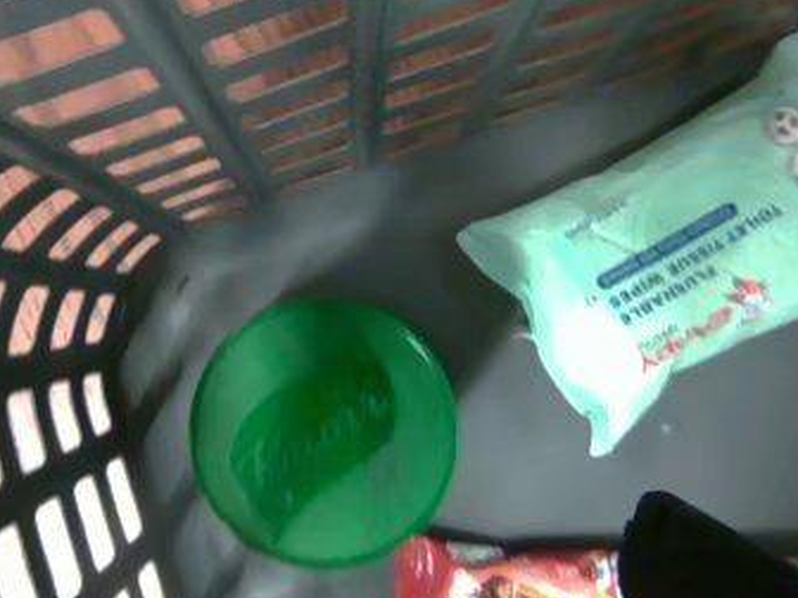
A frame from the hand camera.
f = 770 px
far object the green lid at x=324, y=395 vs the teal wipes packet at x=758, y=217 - The teal wipes packet.
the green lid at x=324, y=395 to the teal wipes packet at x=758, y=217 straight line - 15.4 centimeters.
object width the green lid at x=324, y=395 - 6.2 centimeters.
